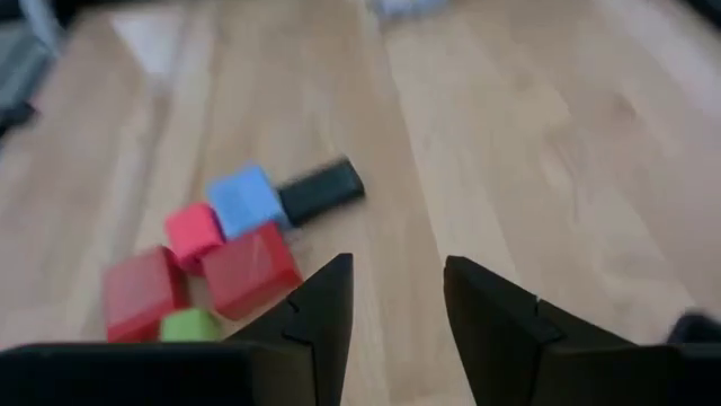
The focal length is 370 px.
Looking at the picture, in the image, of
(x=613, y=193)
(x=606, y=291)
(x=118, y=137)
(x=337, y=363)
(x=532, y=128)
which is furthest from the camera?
(x=118, y=137)

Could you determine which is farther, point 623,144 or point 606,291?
point 623,144

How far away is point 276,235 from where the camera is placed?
0.830 feet

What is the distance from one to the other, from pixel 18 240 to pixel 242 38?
30.2 centimetres

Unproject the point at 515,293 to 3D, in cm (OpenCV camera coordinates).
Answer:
(3.3, 1.9, 7.7)

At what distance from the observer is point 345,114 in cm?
33.9

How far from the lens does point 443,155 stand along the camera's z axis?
296 millimetres

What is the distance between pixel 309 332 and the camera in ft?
0.201

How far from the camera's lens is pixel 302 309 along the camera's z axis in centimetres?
7.0

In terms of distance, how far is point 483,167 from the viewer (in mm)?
283

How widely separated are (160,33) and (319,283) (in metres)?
0.518

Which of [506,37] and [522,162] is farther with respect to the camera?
[506,37]

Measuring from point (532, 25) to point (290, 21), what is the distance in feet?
0.899

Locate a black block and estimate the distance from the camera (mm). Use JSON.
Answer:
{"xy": [321, 188], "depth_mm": 278}

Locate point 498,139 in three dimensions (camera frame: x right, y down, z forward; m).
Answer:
(0.111, -0.054, 0.296)

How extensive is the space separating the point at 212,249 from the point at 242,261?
2.6 centimetres

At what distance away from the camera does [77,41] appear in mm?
485

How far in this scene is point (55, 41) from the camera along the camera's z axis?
18.99 inches
